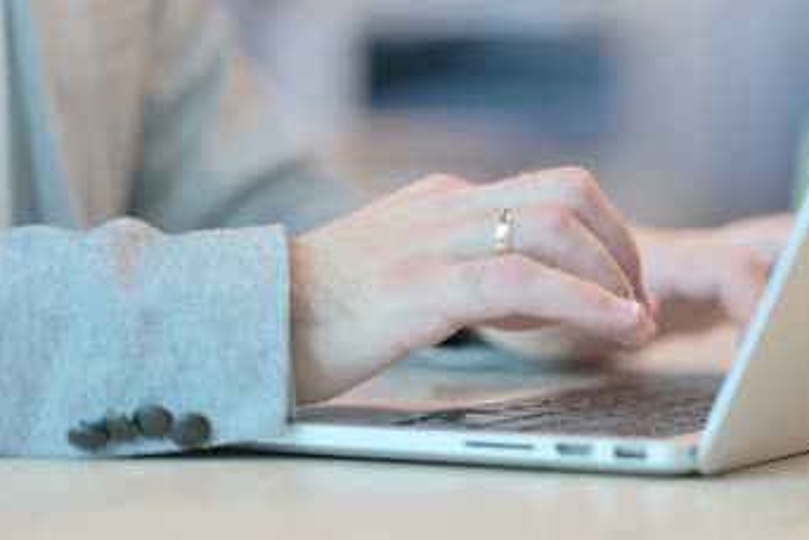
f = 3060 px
Query: Work out how far the laptop keyboard is from the camera's viewpoint.
Result: In this image, the depth of the laptop keyboard is roughly 114.8 cm.
Query: Tell me how far it is between the laptop keyboard at 592,410 and the spot at pixel 93,119.
Result: The straight-line distance between the laptop keyboard at 592,410 and the spot at pixel 93,119 is 38.2 cm.
Query: Check whether the distance from the camera to the spot at pixel 261,389 is below 200 cm. (Y/N)
Result: Y.
Query: Along the viewing direction, how far away is the spot at pixel 93,119?
Result: The spot at pixel 93,119 appears at a camera distance of 142.3 cm.
Query: Is the spot at pixel 467,361 at a shallower depth than the spot at pixel 356,313? (Y/N)
Result: N.
